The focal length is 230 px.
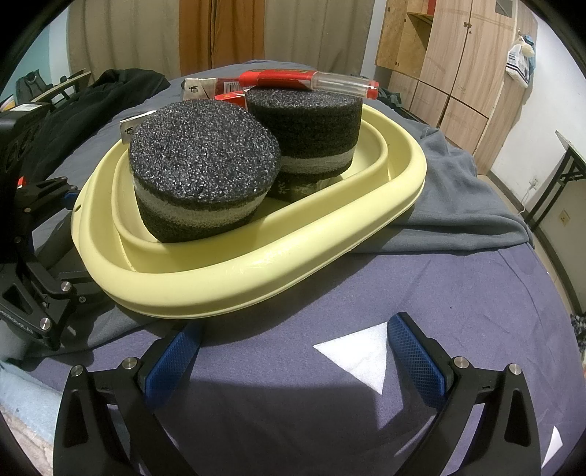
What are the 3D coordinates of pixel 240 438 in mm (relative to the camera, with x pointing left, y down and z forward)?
(23, 81, 70)

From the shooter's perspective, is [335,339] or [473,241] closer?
[335,339]

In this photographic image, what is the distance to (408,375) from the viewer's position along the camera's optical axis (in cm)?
8.6

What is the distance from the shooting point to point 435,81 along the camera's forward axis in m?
1.071

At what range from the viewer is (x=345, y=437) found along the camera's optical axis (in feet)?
0.233

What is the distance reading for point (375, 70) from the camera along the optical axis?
149.2cm

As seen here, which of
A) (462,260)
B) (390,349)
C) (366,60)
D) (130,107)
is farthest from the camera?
(366,60)

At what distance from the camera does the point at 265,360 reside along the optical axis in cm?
9.3

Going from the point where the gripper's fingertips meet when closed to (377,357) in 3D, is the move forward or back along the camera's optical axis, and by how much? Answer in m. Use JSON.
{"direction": "back", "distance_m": 0.034}

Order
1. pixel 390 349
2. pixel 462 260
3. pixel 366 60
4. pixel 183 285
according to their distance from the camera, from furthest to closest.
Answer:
pixel 366 60
pixel 462 260
pixel 390 349
pixel 183 285

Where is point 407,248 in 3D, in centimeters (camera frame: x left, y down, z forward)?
(-7.3, 0.0, 13.5)

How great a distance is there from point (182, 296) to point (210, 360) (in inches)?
1.62

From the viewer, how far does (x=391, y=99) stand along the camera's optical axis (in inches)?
51.66

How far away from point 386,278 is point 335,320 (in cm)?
4.1

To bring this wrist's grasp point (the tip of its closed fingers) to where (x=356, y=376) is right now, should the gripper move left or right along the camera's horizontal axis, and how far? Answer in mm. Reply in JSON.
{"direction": "right", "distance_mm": 27}

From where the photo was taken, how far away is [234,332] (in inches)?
3.97

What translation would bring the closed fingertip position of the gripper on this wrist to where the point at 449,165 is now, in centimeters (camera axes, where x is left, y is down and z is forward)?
(-15.5, -11.9, 4.9)

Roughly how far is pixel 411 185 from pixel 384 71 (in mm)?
2148

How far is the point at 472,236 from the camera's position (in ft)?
0.459

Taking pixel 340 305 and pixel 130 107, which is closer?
pixel 340 305

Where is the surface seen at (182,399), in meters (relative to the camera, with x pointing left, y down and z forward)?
(0.051, 0.069, 0.077)

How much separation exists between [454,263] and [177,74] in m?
1.657

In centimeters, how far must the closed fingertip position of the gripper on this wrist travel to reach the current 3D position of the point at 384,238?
6.9

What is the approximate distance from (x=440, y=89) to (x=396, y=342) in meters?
1.820

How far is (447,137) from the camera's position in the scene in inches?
47.73

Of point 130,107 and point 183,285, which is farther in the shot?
point 130,107

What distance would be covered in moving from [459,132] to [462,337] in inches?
65.44
